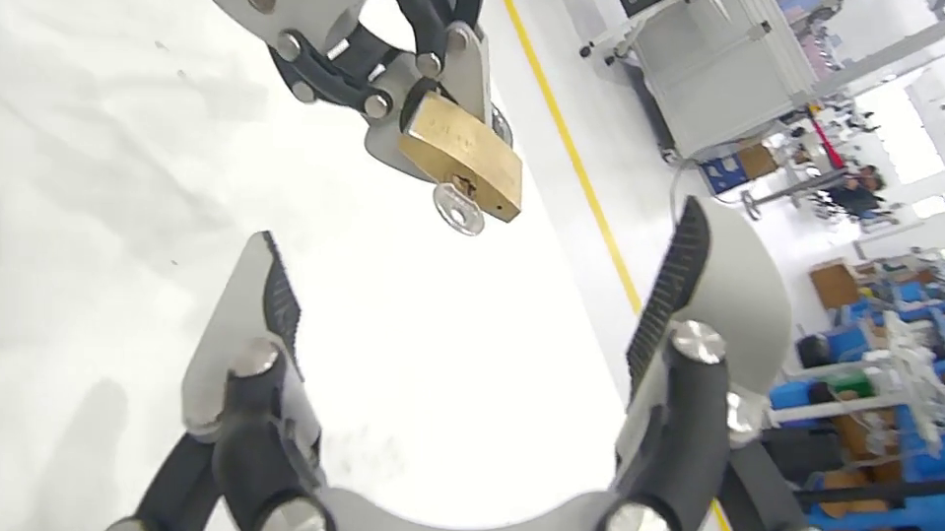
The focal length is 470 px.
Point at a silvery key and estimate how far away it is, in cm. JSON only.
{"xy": [458, 207], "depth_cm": 17.3}
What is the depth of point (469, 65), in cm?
16.2
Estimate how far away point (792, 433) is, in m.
1.96
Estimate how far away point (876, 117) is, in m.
5.82
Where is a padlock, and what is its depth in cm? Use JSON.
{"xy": [462, 159], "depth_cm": 16.0}
